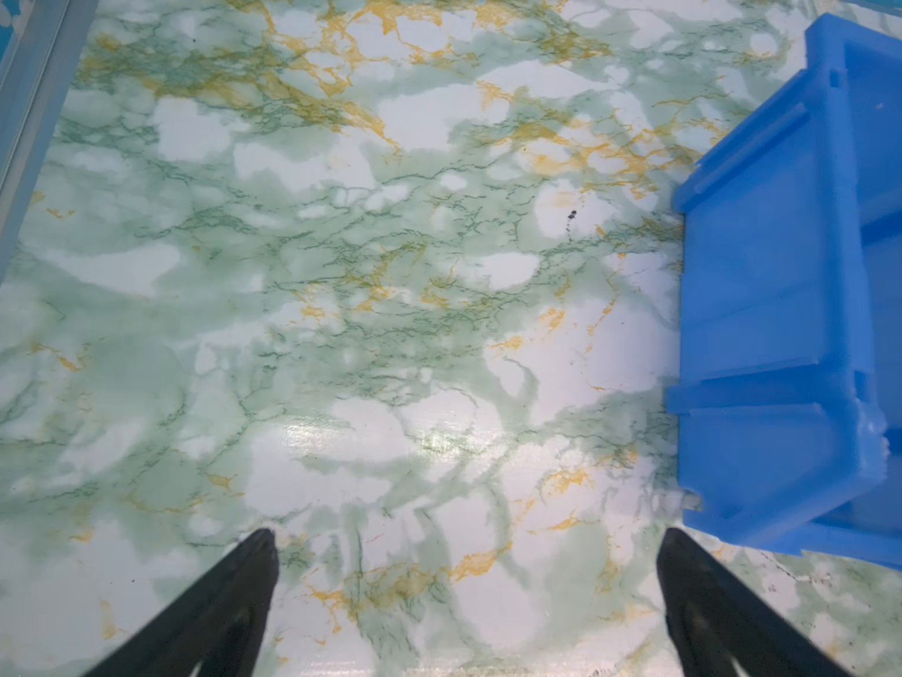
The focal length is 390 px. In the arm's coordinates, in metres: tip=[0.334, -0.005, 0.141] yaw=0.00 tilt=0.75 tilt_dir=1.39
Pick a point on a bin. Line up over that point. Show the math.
Bin: at (834, 399)
Where the gripper would land: (418, 489)
Error right in the image ≈ 0.151 m
Error up in the image ≈ 0.037 m
Image right, in the arm's axes = (cos(yaw), sin(yaw)) = (cos(0.00), sin(0.00)) = (1.000, 0.000)
Image up, in the arm's axes = (-sin(yaw), cos(yaw)) = (0.000, 1.000)
Move = error right × image right + error up × image up = 0.151 × (1.000, 0.000) + 0.037 × (0.000, 1.000) = (0.151, 0.037) m
New position = tip + move = (0.334, -0.005) + (0.151, 0.037) = (0.485, 0.032) m
Distance to move = √(0.151² + 0.037²) = 0.155 m
Lined up to begin with (within 0.02 m)? 0.155 ≥ 0.02, so no
